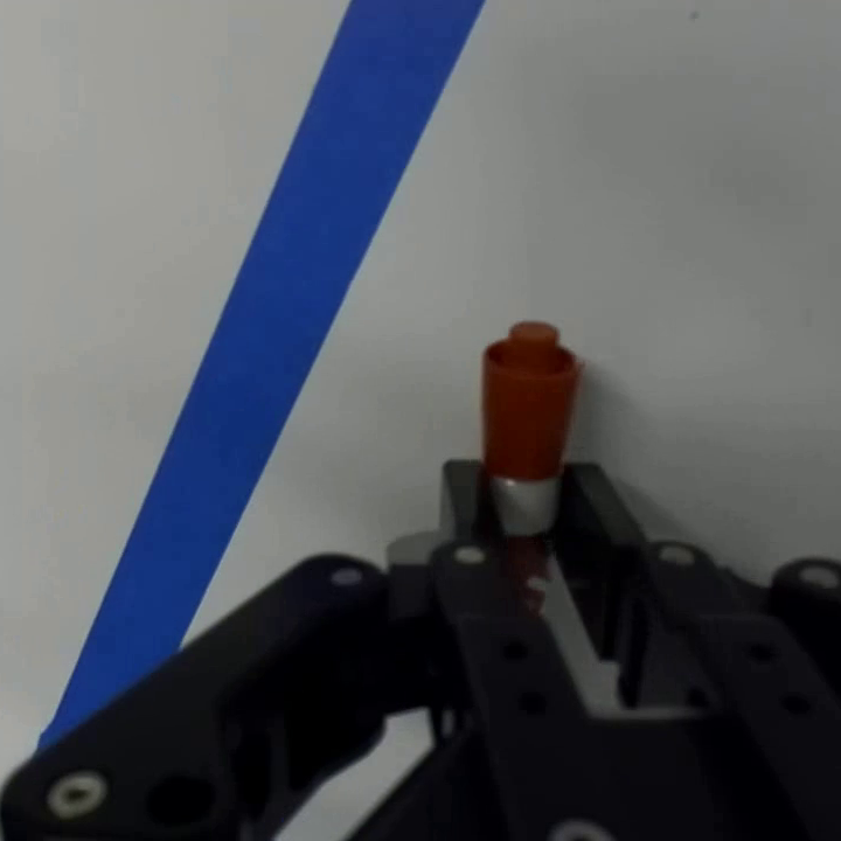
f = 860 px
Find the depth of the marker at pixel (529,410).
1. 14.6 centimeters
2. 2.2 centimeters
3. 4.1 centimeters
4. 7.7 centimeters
1
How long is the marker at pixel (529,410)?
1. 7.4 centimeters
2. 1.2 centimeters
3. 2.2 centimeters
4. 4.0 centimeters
4
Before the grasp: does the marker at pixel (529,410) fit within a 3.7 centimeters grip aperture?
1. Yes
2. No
1
